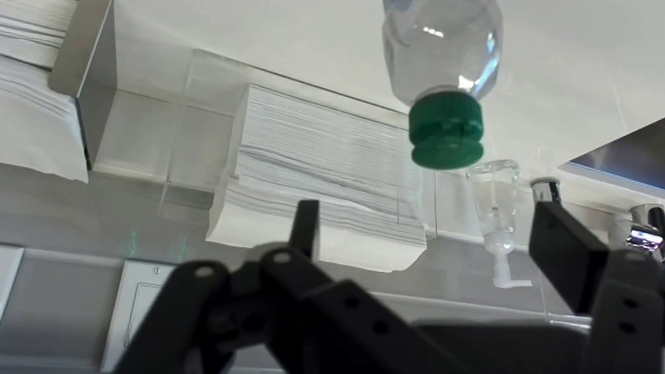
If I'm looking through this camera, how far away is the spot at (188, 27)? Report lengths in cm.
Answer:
Looks like 43.6 cm.
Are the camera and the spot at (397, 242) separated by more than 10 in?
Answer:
Yes.
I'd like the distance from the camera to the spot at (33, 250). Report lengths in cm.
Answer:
The camera is 49.4 cm from the spot at (33, 250).
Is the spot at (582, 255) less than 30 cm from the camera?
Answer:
Yes.
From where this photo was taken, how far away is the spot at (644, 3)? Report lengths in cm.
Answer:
Estimated at 37.7 cm.
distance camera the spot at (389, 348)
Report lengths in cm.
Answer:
Around 7.9 cm.
